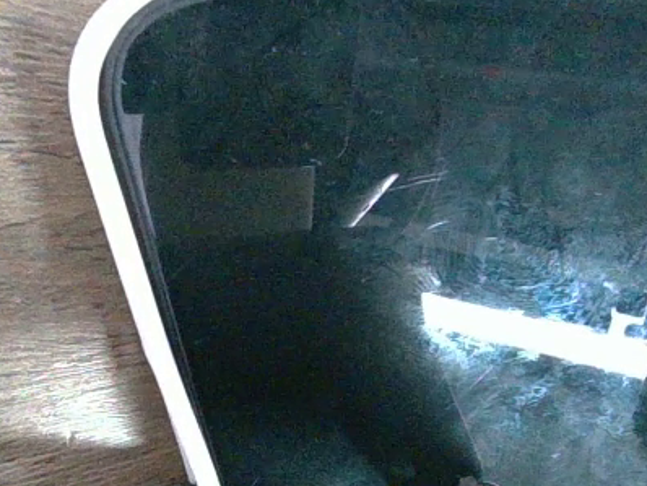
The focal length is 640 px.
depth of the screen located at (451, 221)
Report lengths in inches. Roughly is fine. 4
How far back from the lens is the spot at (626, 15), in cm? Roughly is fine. 10
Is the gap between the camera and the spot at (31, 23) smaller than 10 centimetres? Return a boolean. True
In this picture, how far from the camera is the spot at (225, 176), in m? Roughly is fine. 0.08
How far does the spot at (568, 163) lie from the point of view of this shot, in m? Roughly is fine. 0.10
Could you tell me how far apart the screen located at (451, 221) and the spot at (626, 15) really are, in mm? 43
